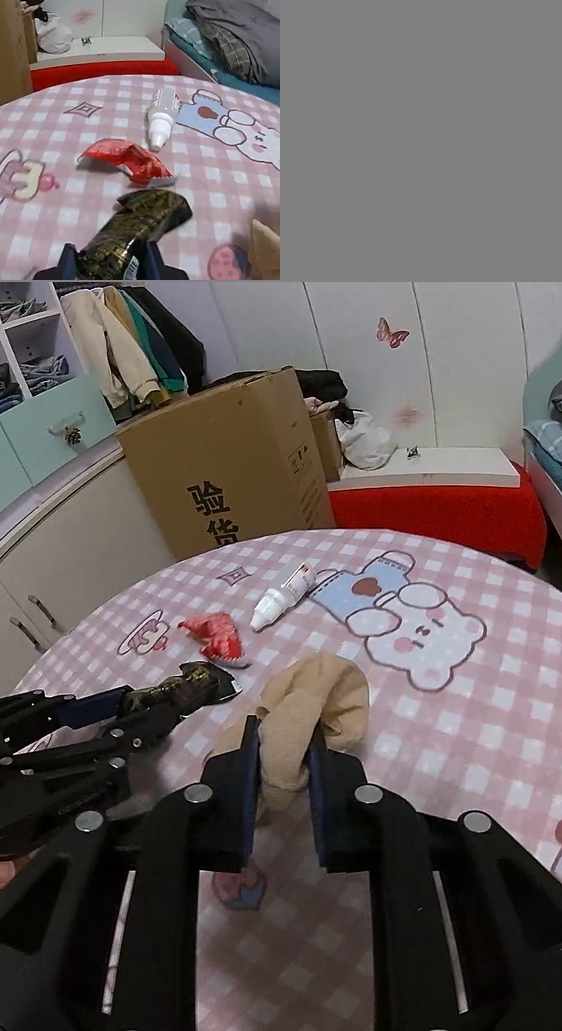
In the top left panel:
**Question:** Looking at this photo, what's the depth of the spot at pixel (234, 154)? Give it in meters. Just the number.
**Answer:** 0.200

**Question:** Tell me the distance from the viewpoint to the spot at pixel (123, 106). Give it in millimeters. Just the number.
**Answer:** 231

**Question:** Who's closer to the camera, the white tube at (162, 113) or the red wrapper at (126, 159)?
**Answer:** red wrapper

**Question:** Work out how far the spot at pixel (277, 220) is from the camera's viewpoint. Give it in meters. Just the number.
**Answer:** 0.154

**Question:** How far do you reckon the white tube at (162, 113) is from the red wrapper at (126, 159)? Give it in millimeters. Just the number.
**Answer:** 55

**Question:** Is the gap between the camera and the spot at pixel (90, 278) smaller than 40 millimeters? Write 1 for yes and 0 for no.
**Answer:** 0

